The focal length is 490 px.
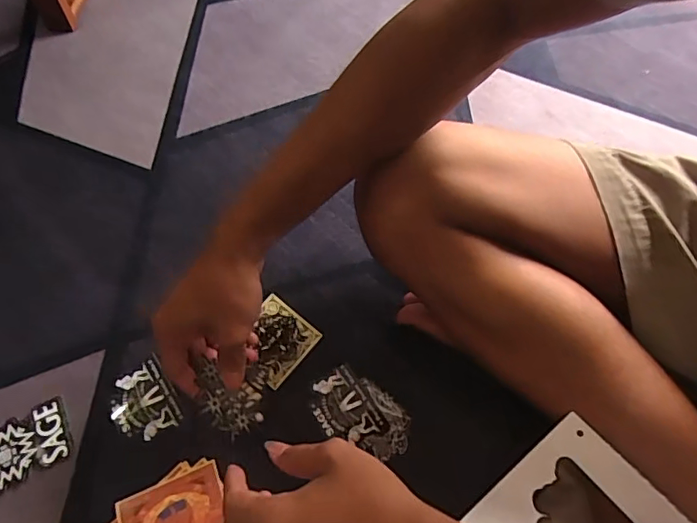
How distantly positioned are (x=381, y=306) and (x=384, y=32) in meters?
0.262

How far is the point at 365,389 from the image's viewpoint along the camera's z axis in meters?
0.463

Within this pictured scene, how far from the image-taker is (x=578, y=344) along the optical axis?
368 millimetres

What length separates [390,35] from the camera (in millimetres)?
326

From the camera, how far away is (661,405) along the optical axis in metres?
0.364

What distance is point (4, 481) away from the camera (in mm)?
418

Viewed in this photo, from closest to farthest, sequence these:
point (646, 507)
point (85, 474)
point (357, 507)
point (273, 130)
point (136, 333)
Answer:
point (357, 507) → point (646, 507) → point (85, 474) → point (136, 333) → point (273, 130)

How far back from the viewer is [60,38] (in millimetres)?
645

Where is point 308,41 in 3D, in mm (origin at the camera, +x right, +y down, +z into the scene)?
(-54, -297, 635)

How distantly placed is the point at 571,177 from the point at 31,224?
21.08 inches

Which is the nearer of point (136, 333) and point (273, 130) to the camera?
point (136, 333)

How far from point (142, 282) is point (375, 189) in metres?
0.266

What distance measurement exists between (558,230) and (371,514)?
0.792ft

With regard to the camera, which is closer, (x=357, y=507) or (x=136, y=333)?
(x=357, y=507)

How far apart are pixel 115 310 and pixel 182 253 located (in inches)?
3.27

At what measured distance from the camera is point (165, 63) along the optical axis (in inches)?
25.09

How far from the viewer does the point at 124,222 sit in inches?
20.70

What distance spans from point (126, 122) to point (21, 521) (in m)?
0.399

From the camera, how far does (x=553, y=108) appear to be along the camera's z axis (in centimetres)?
62.4

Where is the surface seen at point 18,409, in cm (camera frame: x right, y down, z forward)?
(-28.5, 12.6, 44.1)

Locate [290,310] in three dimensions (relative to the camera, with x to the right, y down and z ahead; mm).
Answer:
(-57, 46, 491)

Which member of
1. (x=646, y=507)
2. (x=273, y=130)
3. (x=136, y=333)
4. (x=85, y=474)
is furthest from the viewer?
(x=273, y=130)

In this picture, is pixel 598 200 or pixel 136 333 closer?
pixel 598 200
